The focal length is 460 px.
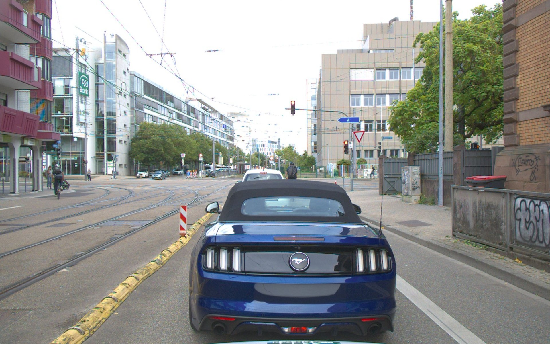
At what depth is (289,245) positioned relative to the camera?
3.64 m

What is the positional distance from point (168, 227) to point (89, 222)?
2975mm

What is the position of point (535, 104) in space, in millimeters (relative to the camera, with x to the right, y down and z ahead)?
(6298, -1522, 11379)

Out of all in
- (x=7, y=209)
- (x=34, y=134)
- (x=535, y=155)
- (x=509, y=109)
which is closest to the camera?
(x=535, y=155)

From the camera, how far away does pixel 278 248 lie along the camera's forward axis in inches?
141

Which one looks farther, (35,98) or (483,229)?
(35,98)

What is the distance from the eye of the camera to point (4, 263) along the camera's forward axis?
7538 mm

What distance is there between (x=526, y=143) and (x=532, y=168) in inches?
35.1

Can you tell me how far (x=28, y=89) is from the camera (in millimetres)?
28234

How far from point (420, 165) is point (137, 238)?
11701 millimetres

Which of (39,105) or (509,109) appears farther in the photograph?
(39,105)

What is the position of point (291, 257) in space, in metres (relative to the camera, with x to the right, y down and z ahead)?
(0.09, 0.63, 3.44)

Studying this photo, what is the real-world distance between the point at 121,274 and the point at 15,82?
2389cm

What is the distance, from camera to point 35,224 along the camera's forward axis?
43.4ft

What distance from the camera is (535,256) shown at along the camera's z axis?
23.0ft

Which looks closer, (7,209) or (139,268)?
(139,268)

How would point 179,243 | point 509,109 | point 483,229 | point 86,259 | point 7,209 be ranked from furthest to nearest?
point 7,209, point 509,109, point 179,243, point 483,229, point 86,259

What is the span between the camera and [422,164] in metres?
18.3

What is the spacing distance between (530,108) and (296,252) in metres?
10.3

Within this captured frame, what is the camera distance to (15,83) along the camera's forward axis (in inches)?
1045

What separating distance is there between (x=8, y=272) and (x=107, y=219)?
761cm

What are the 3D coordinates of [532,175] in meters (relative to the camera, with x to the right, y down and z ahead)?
(6.11, 0.13, 11.18)

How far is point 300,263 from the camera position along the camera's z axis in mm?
3543
